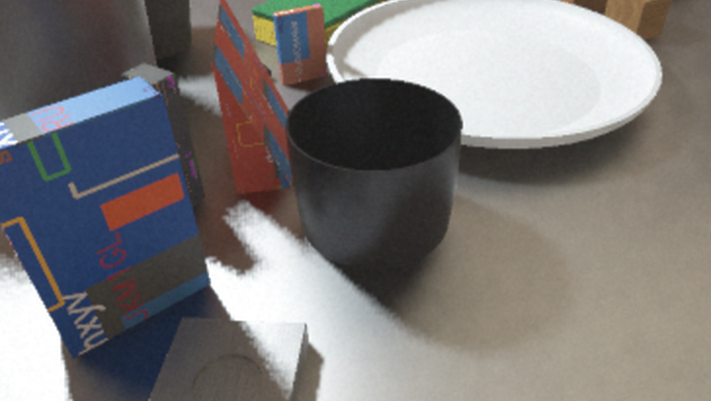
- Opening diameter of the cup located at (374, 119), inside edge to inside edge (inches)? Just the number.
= 3.4
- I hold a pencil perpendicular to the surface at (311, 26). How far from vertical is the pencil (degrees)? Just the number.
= 90
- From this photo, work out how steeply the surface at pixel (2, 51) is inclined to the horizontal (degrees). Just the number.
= 87
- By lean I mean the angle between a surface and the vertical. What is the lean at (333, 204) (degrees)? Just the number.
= 1
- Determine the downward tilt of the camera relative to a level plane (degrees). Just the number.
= 39
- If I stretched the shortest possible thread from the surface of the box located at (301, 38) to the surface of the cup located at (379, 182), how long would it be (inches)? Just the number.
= 5.0
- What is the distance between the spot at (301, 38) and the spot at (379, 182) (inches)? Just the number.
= 8.6
